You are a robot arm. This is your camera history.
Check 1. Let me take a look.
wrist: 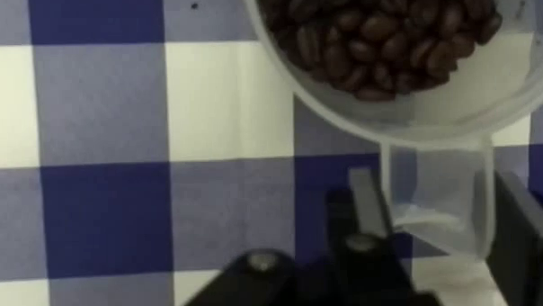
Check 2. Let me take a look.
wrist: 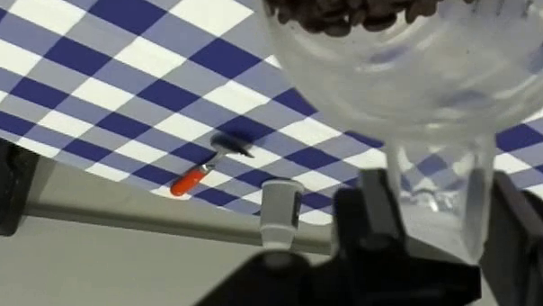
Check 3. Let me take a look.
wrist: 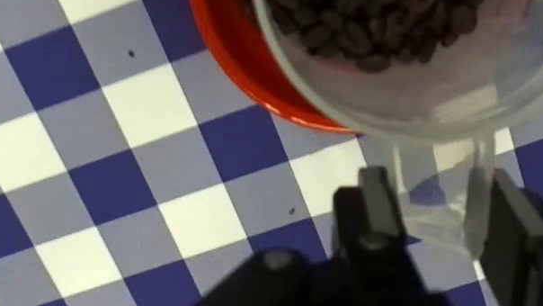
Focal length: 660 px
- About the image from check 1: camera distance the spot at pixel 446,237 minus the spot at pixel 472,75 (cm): -6
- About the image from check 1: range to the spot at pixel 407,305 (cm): 10
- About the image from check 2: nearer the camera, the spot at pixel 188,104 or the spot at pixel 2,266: spot at pixel 188,104
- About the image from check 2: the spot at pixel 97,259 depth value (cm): 138
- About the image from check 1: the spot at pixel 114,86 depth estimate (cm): 23
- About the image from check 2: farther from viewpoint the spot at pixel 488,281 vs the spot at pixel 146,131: spot at pixel 146,131
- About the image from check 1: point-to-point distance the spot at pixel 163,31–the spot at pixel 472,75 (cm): 11
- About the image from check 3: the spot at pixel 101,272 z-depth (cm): 44
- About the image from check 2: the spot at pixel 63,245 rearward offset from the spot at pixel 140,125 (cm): 78
